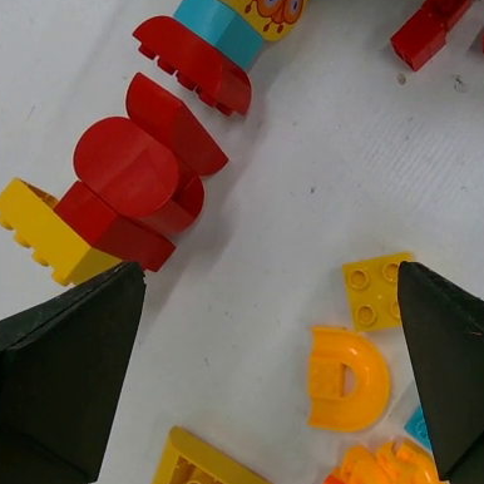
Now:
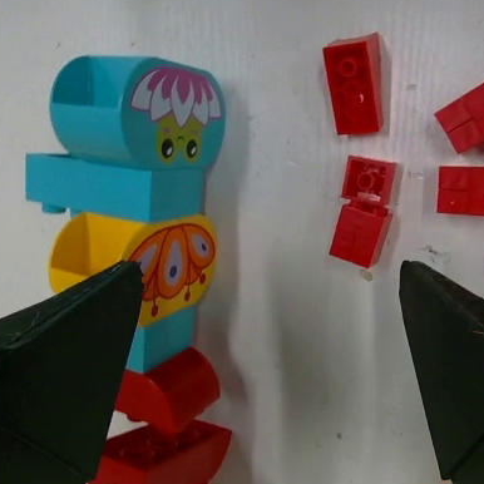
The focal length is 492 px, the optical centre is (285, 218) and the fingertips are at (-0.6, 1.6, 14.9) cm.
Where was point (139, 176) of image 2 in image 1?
out of view
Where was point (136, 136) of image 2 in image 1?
out of view
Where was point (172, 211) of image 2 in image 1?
out of view
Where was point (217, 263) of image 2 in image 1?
[295, 27]
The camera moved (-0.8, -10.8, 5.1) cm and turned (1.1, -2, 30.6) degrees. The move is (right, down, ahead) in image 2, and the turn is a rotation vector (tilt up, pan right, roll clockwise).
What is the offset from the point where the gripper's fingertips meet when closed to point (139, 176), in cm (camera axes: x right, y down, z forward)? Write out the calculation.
In image 1: out of view, so can't triangulate
Depth by eye ~ 17.1 cm
Right of the camera = (x - centre x) * depth / focal length = (139 - 285) * 17.1 / 492 = -5.1 cm
Down from the camera = (y - centre y) * depth / focal length = (176 - 218) * 17.1 / 492 = -1.5 cm
From the fingertips = (right, down, depth) - fingertips = (-5.1, -1.5, 17.1) - (-0.6, 1.6, 14.9) = (-4.5, -3.1, 2.2) cm
Between the fingers? no
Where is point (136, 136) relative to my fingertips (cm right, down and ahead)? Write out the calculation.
In image 1: out of view, so can't triangulate
Depth by eye ~ 16.0 cm
Right of the camera = (x - centre x) * depth / focal length = (136 - 285) * 16.0 / 492 = -4.8 cm
Down from the camera = (y - centre y) * depth / focal length = (136 - 218) * 16.0 / 492 = -2.7 cm
From the fingertips = (right, down, depth) - fingertips = (-4.8, -2.7, 16.0) - (-0.6, 1.6, 14.9) = (-4.2, -4.3, 1.1) cm
Between the fingers? no
